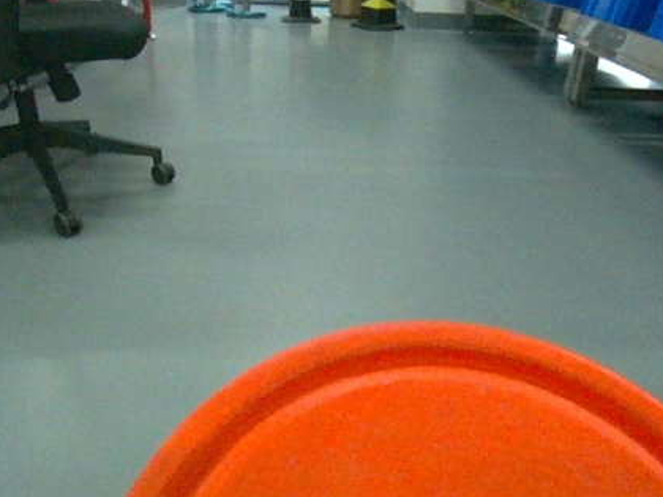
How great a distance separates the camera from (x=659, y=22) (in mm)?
1891

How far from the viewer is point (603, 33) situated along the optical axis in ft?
7.102

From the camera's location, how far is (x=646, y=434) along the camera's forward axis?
80mm

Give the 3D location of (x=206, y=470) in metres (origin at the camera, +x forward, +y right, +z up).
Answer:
(0.084, -0.017, -0.030)

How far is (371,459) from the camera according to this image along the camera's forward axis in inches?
3.32

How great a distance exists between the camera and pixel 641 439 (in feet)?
0.264

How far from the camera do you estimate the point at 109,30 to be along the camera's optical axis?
140.9cm

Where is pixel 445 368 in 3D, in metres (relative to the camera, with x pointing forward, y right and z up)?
(0.084, 0.015, -0.016)

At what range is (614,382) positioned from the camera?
0.269 feet

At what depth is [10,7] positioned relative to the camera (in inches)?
50.30

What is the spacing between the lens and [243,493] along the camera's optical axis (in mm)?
83

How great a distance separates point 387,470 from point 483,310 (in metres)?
1.194

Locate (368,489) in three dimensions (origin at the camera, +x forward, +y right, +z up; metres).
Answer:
(0.083, 0.005, -0.032)
